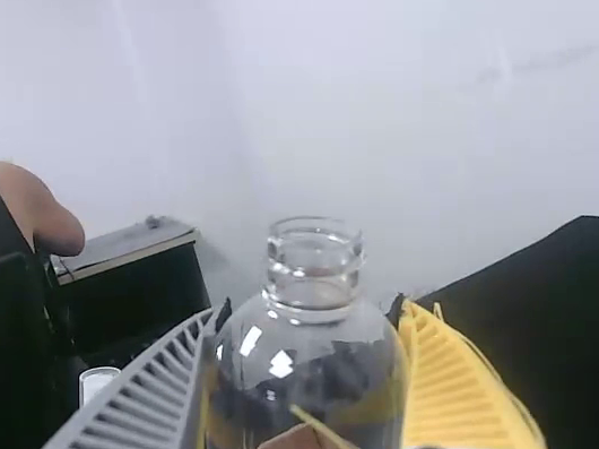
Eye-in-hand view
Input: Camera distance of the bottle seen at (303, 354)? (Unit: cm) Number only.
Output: 10.7
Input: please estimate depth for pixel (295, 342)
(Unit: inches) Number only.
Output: 4.3
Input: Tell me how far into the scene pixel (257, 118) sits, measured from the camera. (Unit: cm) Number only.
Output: 125.9
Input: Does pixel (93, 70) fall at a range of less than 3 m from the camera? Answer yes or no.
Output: Yes
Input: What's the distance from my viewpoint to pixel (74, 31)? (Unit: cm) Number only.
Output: 131.8
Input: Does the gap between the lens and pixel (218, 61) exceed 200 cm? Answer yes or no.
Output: No
